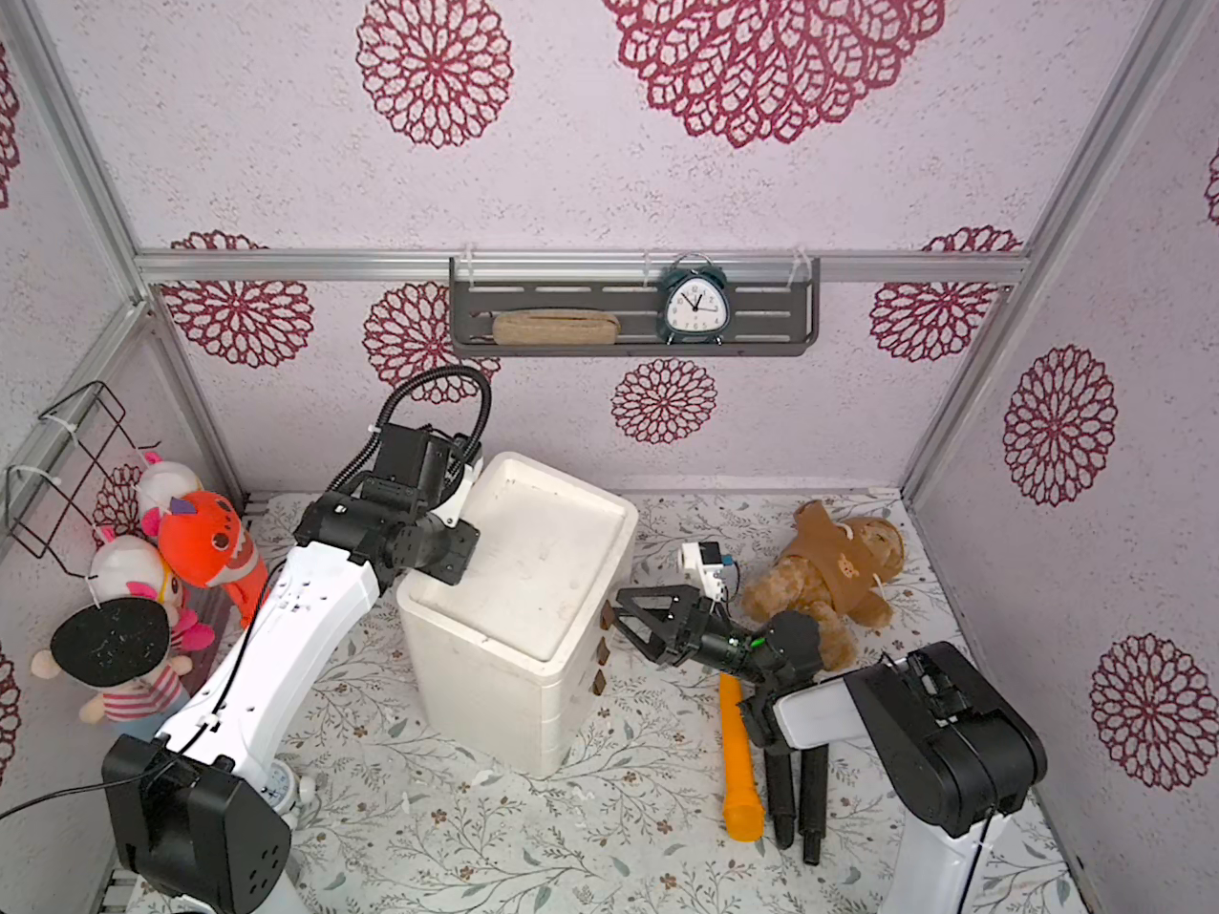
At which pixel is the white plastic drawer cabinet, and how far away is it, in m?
(507, 658), 0.734 m
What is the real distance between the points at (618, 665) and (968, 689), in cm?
52.3
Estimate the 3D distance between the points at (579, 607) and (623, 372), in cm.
48.3
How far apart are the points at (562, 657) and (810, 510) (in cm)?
54.1
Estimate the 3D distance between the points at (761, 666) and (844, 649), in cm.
23.8
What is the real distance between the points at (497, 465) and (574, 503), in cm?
10.8
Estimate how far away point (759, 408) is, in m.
1.164
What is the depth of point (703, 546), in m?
0.846
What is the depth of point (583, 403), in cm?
114.9
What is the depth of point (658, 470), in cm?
125.8
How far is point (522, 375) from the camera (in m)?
1.107
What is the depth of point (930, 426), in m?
1.178
